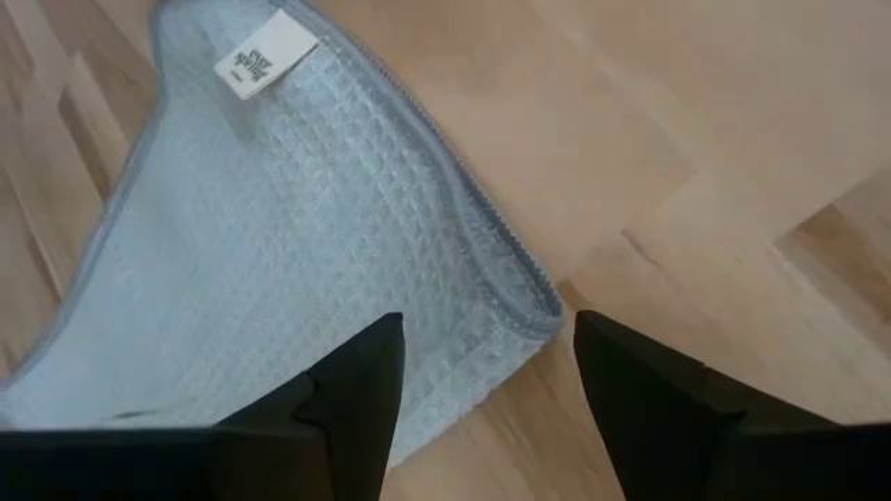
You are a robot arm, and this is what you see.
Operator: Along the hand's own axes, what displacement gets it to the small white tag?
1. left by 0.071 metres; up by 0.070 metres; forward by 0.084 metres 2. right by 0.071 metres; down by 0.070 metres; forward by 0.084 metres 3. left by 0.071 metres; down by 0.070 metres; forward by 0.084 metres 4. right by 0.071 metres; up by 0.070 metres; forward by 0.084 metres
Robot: 1
